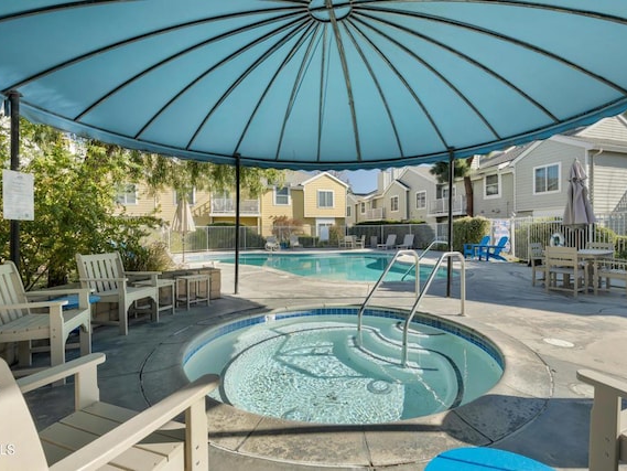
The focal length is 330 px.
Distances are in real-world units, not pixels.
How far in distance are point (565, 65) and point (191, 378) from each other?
5.07 metres

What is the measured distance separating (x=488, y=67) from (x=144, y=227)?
6509mm

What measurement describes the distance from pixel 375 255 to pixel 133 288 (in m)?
14.1

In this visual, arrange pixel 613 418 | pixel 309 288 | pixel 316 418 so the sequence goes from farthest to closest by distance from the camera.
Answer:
pixel 309 288
pixel 316 418
pixel 613 418

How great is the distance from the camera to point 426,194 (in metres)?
25.6

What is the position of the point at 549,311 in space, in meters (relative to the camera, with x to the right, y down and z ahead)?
(3.69, 1.19, 5.14)

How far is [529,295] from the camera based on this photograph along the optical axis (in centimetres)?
642

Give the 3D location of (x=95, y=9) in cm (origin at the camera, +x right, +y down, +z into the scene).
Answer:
(-183, -190, 285)

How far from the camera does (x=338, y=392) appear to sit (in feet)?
11.2

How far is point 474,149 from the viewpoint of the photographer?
562 cm

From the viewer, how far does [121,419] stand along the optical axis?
165cm

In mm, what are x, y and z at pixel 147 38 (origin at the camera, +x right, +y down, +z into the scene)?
(-1623, -1926, 3300)

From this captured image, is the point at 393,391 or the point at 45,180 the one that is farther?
the point at 45,180

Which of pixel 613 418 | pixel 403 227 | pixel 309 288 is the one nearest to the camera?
pixel 613 418

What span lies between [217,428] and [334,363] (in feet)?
7.23

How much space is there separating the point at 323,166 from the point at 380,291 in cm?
284

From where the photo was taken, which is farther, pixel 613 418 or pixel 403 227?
pixel 403 227

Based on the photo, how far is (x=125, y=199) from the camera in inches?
806

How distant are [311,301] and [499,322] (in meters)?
2.94

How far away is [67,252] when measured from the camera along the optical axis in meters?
4.98

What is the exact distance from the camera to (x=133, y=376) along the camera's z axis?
297cm

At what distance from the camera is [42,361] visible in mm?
3494

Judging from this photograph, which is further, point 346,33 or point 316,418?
point 346,33
